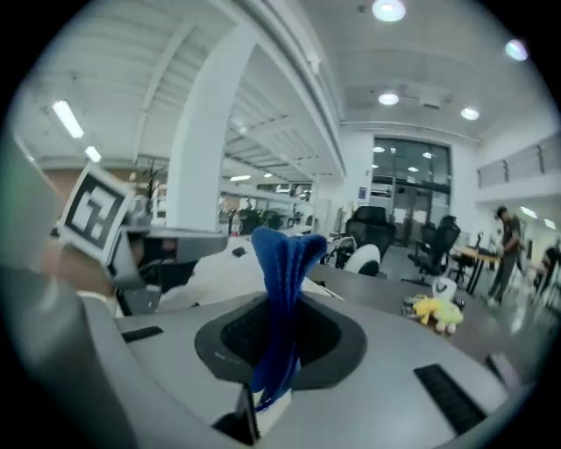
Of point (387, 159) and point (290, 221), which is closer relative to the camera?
point (290, 221)

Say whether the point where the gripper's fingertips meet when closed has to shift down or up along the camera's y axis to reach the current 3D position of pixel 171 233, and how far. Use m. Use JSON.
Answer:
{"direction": "up", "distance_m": 0.044}

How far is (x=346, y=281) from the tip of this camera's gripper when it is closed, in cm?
51.8

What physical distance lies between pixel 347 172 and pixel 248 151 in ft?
15.97

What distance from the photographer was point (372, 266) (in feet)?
2.60

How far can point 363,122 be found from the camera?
380.2 centimetres

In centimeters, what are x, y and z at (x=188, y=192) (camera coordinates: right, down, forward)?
(-44.7, -15.2, 52.7)

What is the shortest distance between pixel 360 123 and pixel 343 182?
248.6 centimetres

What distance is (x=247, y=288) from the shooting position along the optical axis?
0.20 metres

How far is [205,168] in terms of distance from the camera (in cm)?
57.8

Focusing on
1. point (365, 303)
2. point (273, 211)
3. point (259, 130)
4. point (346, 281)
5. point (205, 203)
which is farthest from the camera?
point (259, 130)

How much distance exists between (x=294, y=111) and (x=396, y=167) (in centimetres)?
493.0

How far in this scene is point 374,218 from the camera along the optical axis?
1.11 metres

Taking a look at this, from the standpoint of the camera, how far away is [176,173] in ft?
1.59

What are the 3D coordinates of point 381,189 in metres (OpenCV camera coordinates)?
(3.816, -1.380, 4.385)

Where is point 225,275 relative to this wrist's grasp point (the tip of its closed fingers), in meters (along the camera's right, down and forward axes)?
(-0.096, 0.036, 0.107)

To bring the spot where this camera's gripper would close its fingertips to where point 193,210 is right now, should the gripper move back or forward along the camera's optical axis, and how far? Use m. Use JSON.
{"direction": "forward", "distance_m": 0.460}

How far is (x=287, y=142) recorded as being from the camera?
2.86 m

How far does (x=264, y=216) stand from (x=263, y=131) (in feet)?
5.92

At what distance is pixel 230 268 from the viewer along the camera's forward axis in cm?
23.0

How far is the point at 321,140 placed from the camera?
7.247ft

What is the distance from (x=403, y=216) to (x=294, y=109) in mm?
5257

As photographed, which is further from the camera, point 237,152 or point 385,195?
point 385,195

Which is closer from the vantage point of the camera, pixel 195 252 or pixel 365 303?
pixel 195 252

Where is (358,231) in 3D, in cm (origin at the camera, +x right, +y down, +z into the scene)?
(73.3, 5.9, 120.8)

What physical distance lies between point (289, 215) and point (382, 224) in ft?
3.80

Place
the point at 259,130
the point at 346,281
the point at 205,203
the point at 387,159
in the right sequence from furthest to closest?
the point at 387,159 → the point at 259,130 → the point at 205,203 → the point at 346,281
